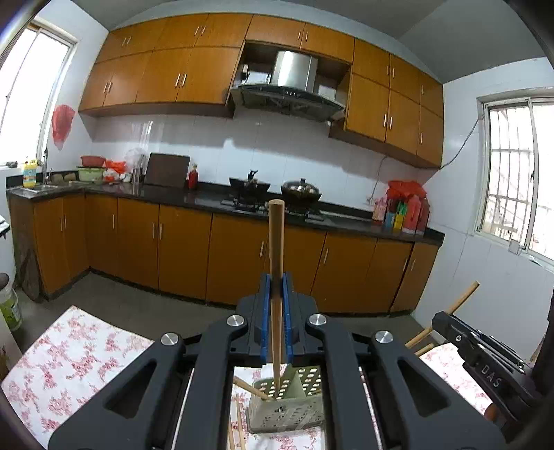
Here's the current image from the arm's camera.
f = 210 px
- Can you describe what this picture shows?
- A black gripper holds an upright wooden stick over a pale green holder on a floral cloth, with a kitchen of brown wooden cabinets behind it.
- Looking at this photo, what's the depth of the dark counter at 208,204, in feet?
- The estimated depth of the dark counter at 208,204 from the camera is 4.5 feet.
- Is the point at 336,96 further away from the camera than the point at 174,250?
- Yes
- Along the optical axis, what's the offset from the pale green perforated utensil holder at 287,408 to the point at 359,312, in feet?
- Taking the pale green perforated utensil holder at 287,408 as the reference, the point at 359,312 is farther away by 4.6 feet.
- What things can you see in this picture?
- I can see wooden cabinets, a dark counter, a stove with pans, a range hood, windows, a floral cloth, a pale green holder, wooden sticks and a black gripper.
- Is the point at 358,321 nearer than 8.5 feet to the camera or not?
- Yes
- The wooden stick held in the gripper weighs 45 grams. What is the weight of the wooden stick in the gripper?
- The wooden stick weighs 45 grams.
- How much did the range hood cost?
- Can't tell from the photo.
